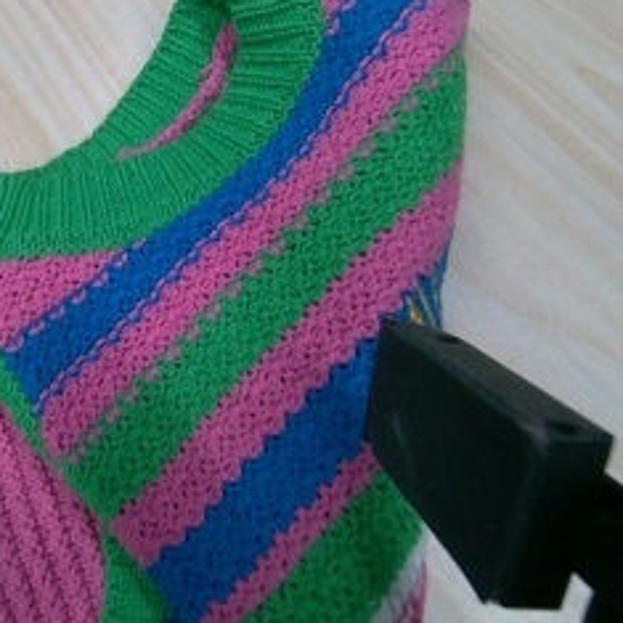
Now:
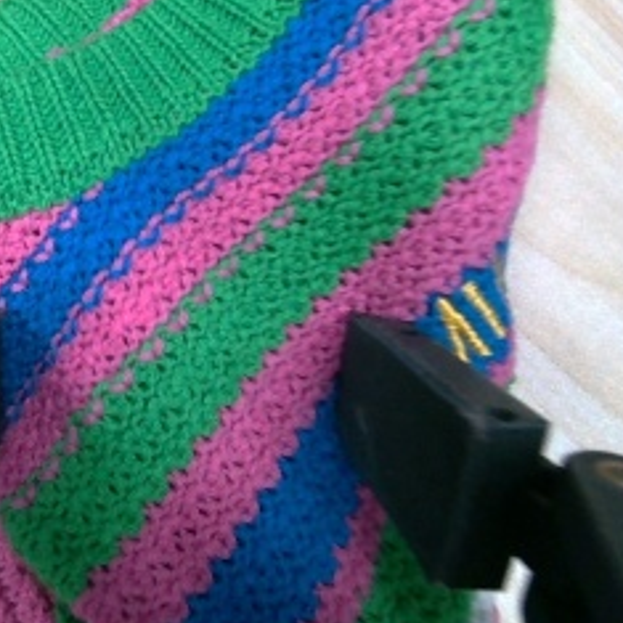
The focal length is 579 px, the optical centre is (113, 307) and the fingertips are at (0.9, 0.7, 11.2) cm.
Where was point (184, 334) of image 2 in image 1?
[197, 341]
